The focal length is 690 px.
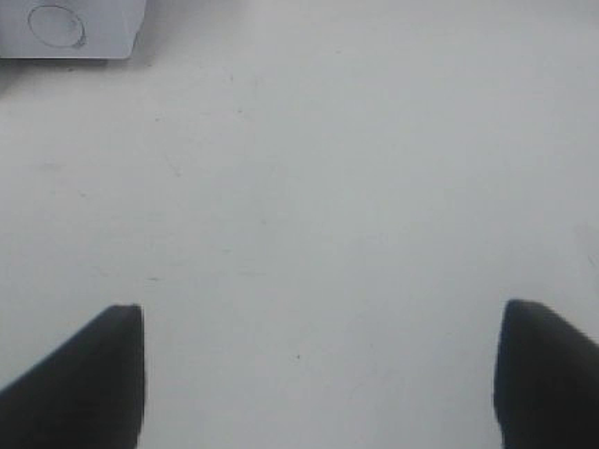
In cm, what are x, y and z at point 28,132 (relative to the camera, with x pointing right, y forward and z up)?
(-18.6, 48.2, 6.4)

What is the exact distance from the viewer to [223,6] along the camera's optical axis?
0.572 metres

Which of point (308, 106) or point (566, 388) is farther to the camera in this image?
point (308, 106)

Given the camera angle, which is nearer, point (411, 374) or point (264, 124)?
point (411, 374)

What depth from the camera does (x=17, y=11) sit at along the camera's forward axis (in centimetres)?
46.9

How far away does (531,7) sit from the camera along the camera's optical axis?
0.580m

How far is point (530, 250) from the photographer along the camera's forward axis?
0.426 metres

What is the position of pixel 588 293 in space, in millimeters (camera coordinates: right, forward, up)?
(170, 407, -40)

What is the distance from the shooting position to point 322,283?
0.410 m

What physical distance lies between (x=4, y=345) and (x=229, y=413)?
0.128 metres

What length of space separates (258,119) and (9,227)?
0.579 feet

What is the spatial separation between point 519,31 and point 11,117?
398 millimetres

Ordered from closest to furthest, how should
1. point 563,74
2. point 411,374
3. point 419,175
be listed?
point 411,374
point 419,175
point 563,74

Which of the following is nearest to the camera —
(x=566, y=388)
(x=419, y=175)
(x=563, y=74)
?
(x=566, y=388)

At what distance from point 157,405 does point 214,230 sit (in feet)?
0.368

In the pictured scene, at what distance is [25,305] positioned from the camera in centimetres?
40.1

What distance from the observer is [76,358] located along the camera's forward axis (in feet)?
0.319

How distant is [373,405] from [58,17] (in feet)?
1.078

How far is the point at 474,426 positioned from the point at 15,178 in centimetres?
31.9

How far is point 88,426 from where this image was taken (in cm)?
9.5

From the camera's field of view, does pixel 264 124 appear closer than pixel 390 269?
No

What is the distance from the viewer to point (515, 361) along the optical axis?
0.371 feet

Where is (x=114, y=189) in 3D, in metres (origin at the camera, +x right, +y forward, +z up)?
(-0.119, 0.452, 0.023)
